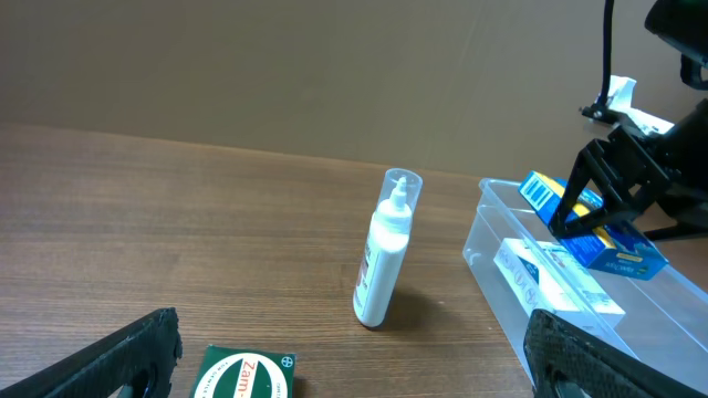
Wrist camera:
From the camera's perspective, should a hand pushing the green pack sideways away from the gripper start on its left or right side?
right

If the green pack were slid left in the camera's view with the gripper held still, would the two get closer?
no

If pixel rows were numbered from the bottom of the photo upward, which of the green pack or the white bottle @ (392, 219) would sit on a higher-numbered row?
the white bottle

